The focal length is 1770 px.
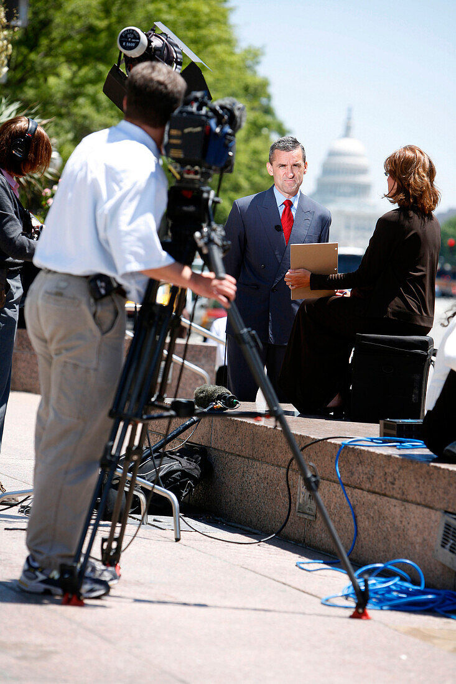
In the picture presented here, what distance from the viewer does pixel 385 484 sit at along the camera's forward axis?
8.83 metres

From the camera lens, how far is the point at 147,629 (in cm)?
629

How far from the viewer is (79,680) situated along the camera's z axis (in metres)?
5.22

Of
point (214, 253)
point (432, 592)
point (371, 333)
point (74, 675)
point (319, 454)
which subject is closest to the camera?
point (74, 675)

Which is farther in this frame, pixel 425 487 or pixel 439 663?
pixel 425 487

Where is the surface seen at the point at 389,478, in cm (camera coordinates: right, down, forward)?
(80, 68, 877)

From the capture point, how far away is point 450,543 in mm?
8023

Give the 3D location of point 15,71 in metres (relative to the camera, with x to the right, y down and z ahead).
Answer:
(-5.22, -6.65, 43.53)

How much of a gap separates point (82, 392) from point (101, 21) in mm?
37283

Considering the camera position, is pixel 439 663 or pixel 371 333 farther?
pixel 371 333

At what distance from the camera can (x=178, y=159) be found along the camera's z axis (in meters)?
6.77

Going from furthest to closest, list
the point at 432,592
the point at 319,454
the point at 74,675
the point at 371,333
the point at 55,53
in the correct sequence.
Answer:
the point at 55,53 → the point at 371,333 → the point at 319,454 → the point at 432,592 → the point at 74,675

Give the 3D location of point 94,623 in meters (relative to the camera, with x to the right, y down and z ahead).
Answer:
(-0.47, 1.00, 6.25)

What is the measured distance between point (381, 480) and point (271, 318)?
3.97m

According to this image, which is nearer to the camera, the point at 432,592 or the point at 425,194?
the point at 432,592

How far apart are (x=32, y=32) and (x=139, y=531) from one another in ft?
112

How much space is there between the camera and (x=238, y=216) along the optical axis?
13.0m

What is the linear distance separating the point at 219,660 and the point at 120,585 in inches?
66.7

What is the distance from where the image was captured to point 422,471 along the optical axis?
838 cm

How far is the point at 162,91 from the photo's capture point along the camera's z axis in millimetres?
6750

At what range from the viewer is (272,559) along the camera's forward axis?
9094 mm

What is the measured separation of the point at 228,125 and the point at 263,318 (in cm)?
589

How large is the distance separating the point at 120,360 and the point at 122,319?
0.17m
